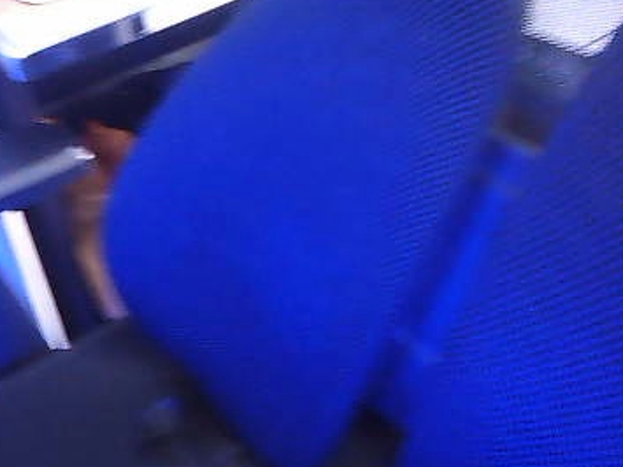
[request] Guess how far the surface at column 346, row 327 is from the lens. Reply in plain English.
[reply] 43.2 cm, roughly.
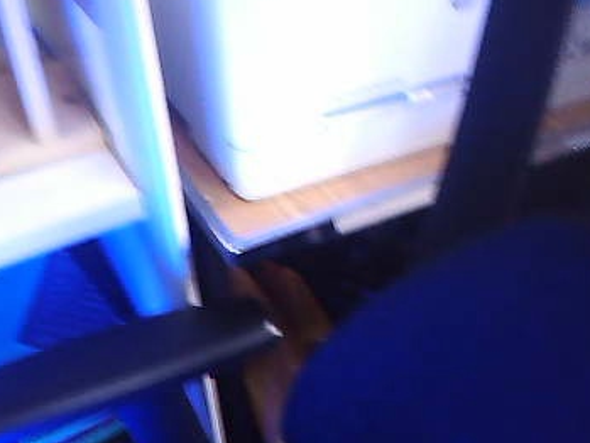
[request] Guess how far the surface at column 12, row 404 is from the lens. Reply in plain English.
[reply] 55.6 cm, roughly.
